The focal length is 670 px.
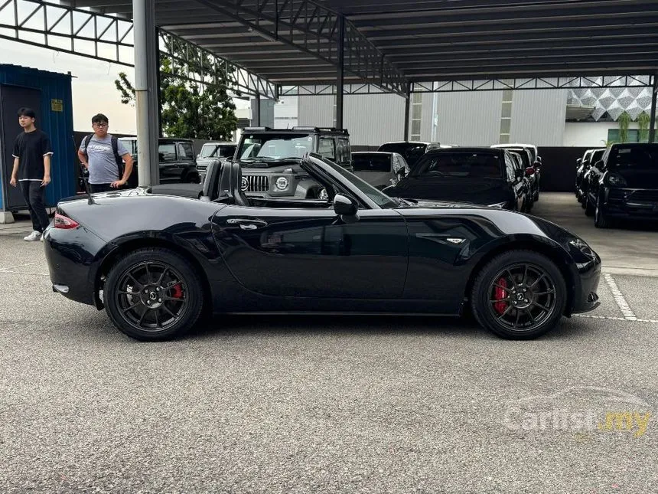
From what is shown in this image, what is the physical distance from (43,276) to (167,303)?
9.83 feet

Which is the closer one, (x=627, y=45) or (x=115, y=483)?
(x=115, y=483)

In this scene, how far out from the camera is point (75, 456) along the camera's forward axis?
2.95 meters

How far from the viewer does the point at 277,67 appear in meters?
32.5

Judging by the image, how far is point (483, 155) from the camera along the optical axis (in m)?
10.7

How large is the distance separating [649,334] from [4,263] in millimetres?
6874

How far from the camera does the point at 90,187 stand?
27.9 feet

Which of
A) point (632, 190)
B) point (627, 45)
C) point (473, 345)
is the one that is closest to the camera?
point (473, 345)

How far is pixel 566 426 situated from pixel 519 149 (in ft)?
58.4

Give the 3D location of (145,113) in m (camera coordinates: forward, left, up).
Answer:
(9.98, 2.75, 2.00)

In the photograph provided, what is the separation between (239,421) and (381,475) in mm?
860

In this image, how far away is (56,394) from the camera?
370cm

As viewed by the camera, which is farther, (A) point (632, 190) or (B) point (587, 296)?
(A) point (632, 190)

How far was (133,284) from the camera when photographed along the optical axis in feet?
15.4

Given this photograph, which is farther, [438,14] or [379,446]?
[438,14]

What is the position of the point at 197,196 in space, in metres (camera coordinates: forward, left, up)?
(5.01, 0.99, 0.38)

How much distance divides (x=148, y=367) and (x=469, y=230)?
2376 millimetres

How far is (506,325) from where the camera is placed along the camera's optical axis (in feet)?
15.8

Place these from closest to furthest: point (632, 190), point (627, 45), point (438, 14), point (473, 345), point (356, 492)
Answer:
1. point (356, 492)
2. point (473, 345)
3. point (632, 190)
4. point (438, 14)
5. point (627, 45)

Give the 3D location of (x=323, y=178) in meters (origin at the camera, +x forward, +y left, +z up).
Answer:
(4.91, 0.04, 0.51)

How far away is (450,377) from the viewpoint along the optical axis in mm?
4023

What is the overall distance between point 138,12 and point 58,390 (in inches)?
302

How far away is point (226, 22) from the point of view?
22469 millimetres
